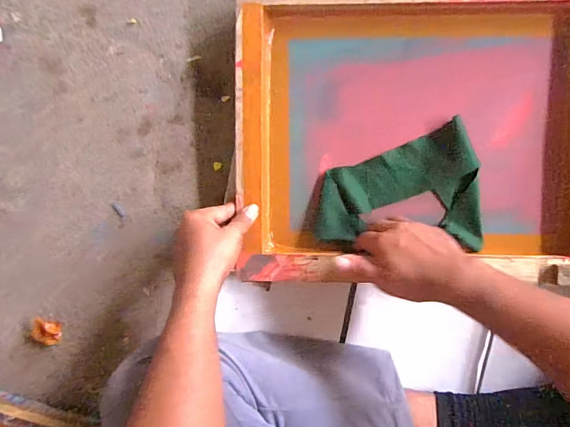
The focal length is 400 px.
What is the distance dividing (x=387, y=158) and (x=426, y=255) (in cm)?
15.8

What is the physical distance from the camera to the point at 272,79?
0.528 m

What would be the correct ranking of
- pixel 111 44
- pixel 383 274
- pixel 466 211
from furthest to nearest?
pixel 111 44 > pixel 466 211 > pixel 383 274

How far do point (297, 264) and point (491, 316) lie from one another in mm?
236

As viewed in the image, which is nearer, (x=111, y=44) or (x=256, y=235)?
(x=256, y=235)

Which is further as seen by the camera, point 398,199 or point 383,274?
point 398,199

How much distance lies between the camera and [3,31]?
599 mm

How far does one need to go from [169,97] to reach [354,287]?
370 mm

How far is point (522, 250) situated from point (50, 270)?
0.698m

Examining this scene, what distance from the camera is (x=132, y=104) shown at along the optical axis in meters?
0.599

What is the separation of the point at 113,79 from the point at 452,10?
0.464 m

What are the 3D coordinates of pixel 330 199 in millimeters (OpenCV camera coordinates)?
(62, -18, 531)

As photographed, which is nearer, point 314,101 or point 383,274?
point 383,274

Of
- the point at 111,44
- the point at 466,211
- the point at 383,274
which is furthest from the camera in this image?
the point at 111,44

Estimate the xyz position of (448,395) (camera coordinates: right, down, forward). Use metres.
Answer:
(0.207, 0.229, 0.479)

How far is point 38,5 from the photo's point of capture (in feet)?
1.960

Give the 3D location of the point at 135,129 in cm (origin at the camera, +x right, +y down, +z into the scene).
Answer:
(-21.0, -11.9, 60.3)

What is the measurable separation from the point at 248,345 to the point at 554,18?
53.9 cm

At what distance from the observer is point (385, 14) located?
1.603 ft

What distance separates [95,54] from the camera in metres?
0.599

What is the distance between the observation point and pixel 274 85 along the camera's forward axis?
0.529 metres

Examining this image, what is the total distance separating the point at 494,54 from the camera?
49.3 cm

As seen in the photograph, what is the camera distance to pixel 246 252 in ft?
1.701
